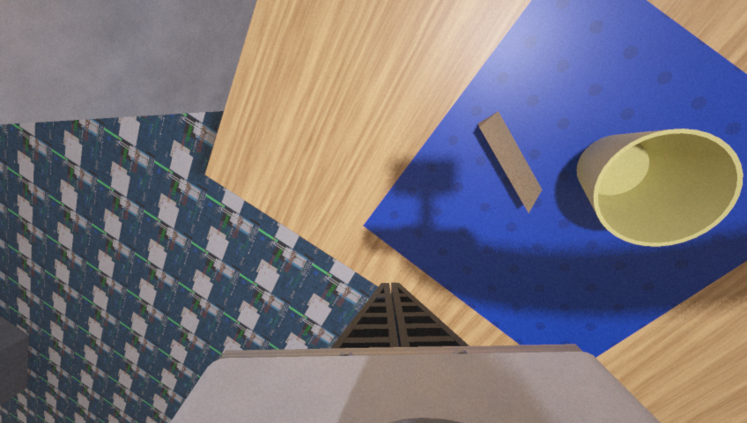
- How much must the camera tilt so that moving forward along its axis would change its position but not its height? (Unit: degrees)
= 65
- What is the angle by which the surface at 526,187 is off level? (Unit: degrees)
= 63
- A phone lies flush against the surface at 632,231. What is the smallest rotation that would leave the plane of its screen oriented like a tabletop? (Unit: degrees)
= 81
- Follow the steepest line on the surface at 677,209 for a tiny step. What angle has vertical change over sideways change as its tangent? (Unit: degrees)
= 81
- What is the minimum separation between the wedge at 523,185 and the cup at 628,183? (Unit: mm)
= 35
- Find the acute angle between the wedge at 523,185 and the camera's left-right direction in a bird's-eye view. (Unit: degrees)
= 56
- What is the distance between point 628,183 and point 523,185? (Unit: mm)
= 104
